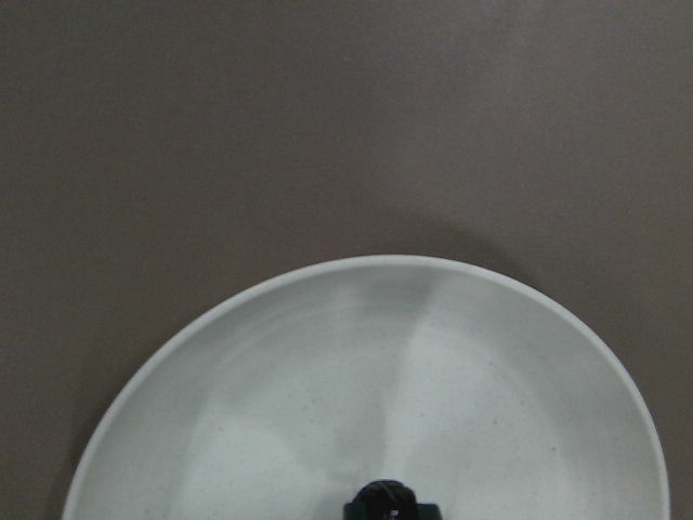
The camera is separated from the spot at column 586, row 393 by 0.176 metres.
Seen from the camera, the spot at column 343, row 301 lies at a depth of 0.167 metres.
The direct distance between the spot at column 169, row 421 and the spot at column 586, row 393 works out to 0.142 metres.
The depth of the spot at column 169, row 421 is 0.162 metres.
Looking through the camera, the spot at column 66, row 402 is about 0.171 metres away.
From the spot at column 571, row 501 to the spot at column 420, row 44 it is 0.179 metres.
